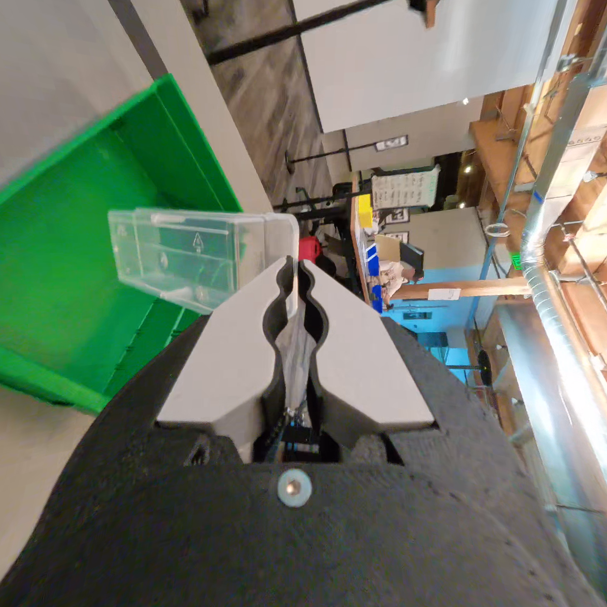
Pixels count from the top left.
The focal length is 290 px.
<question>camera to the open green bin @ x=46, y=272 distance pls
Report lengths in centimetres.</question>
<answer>26.2 cm</answer>
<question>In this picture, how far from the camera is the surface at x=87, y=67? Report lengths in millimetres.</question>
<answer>302 mm</answer>
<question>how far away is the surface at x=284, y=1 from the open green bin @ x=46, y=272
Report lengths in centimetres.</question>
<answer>446.6 cm</answer>
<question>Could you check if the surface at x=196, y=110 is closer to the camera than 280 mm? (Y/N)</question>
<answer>N</answer>
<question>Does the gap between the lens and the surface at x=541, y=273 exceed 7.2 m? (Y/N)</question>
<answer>N</answer>
